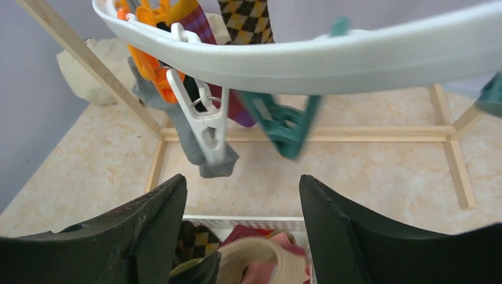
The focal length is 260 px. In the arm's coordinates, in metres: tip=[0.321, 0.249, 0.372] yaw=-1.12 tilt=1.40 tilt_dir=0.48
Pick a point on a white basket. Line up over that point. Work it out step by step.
White basket: at (220, 224)
Where the gripper would land: (281, 255)
Gap right in the image ≈ -0.101 m
Gap up in the image ≈ 0.049 m
Image right, in the arm's axes = (cos(yaw), sin(yaw)) = (cos(-1.12), sin(-1.12)) = (0.436, -0.900)
Image up, in the arm's axes = (-sin(yaw), cos(yaw)) = (0.900, 0.436)
Move = gap right * image right + gap up * image up = -0.101 * (0.436, -0.900) + 0.049 * (0.900, 0.436) = (0.000, 0.112) m
Goal = tip + move = (0.321, 0.249) + (0.000, 0.112) = (0.321, 0.361) m
Length of the move = sqrt(0.000^2 + 0.112^2) = 0.112 m
Lined up already (within 0.02 m)? 0.112 >= 0.02, so no
